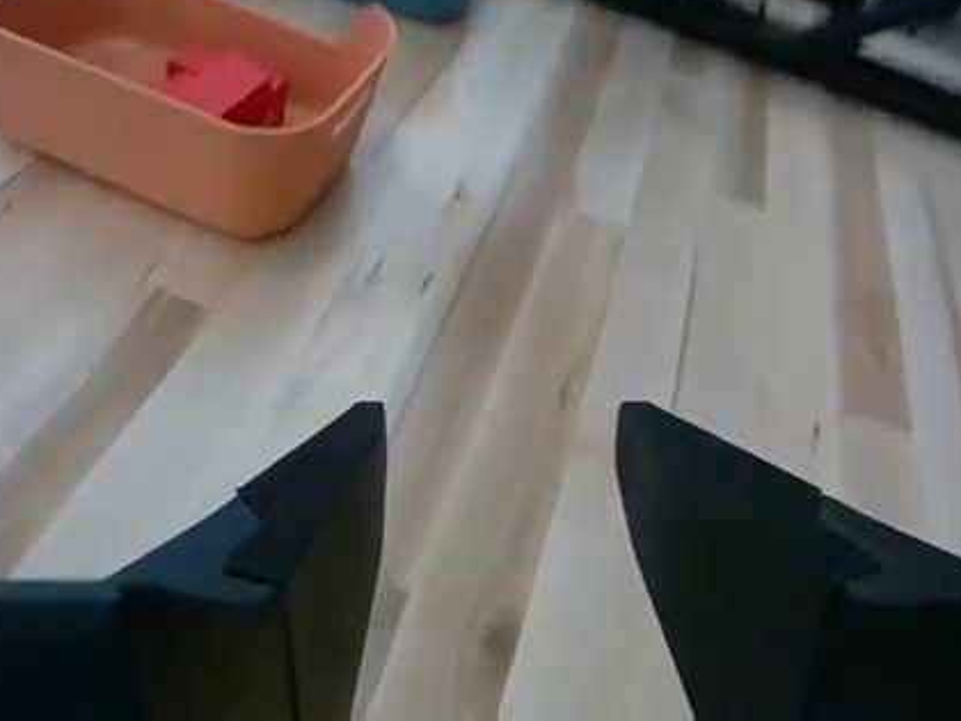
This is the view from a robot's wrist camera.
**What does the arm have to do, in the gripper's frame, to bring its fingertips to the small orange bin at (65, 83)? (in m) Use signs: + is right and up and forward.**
(-0.177, +0.040, +0.253)

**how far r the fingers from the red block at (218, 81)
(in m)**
0.355

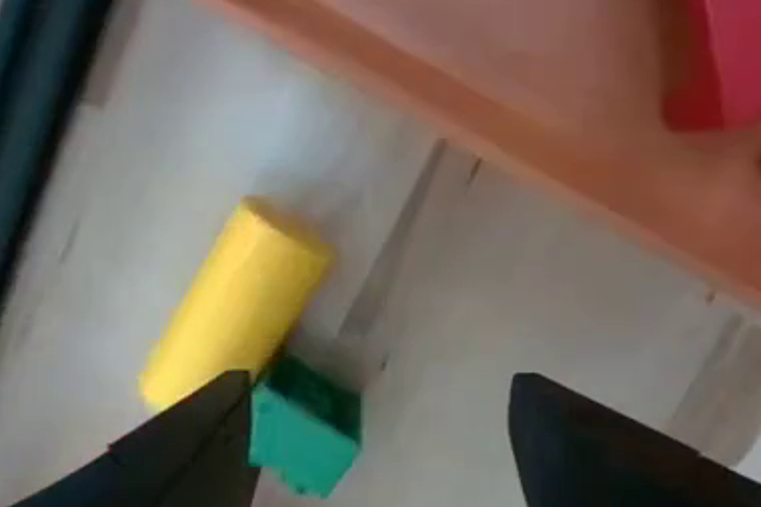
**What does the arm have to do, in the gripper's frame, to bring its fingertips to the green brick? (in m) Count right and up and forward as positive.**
(-0.016, -0.042, +0.054)

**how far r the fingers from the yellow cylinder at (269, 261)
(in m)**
0.067

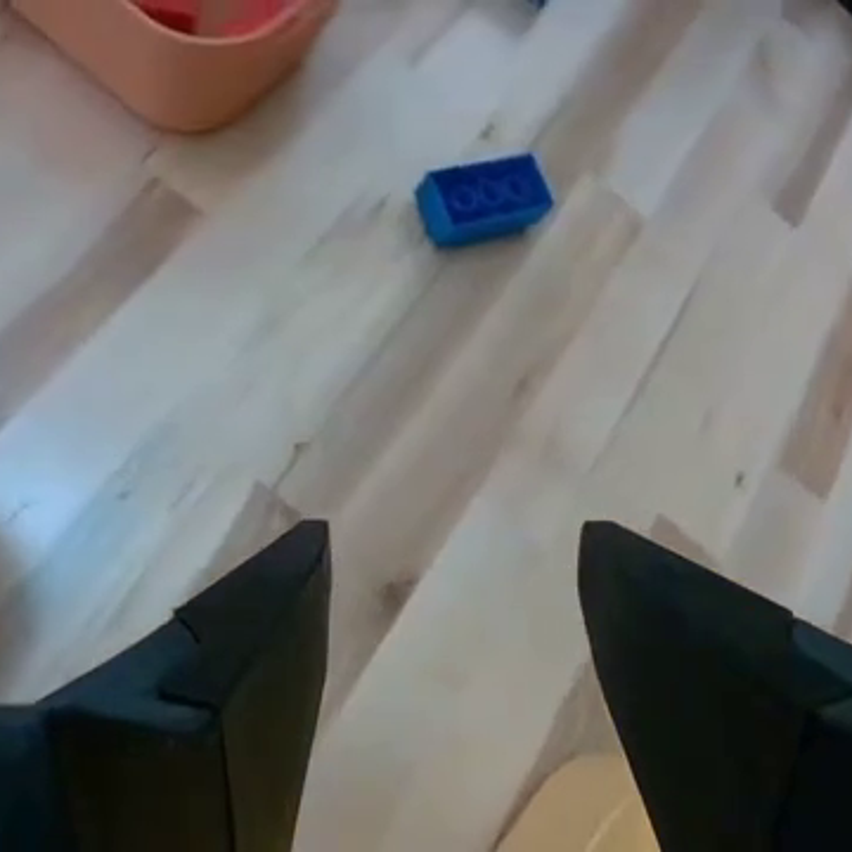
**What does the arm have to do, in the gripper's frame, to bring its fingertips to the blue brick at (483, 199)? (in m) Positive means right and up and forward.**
(+0.039, +0.034, +0.300)

